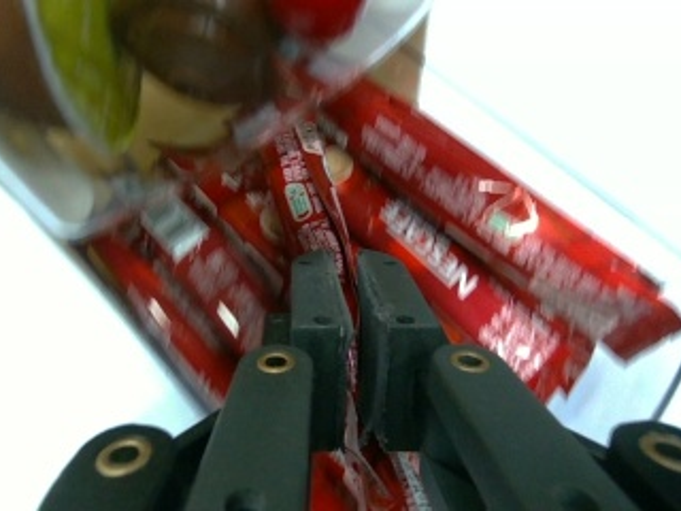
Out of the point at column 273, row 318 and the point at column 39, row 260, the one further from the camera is the point at column 39, row 260.
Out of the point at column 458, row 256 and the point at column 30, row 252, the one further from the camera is the point at column 30, row 252.
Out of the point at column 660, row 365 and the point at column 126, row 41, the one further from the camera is the point at column 660, row 365.
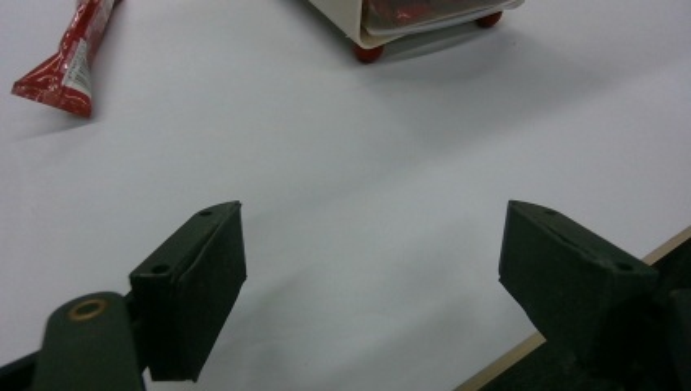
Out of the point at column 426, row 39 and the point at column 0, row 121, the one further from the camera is the point at column 426, row 39.
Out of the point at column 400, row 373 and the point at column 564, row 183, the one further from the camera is the point at column 564, row 183.
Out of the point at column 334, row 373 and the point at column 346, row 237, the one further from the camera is the point at column 346, row 237.
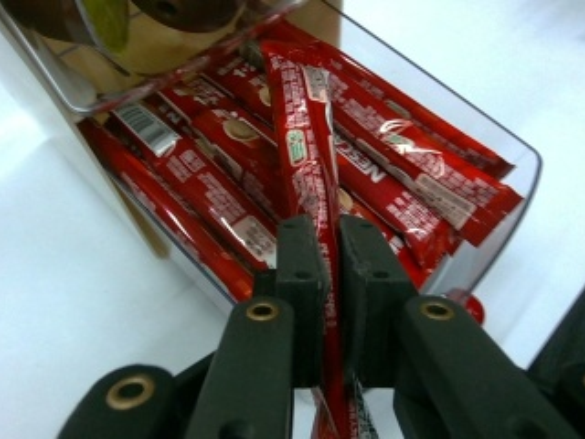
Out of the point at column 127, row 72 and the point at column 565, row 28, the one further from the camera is the point at column 565, row 28.
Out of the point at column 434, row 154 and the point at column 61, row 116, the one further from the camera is the point at column 434, row 154.
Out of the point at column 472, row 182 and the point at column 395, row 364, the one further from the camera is the point at column 472, row 182.
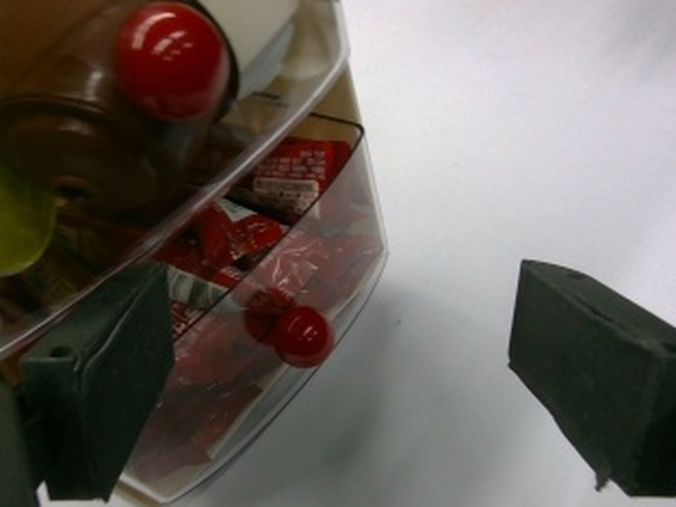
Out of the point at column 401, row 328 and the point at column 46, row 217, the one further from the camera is the point at column 401, row 328.
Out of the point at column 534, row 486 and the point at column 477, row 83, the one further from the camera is the point at column 477, row 83.
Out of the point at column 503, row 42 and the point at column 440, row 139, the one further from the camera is the point at column 503, row 42.
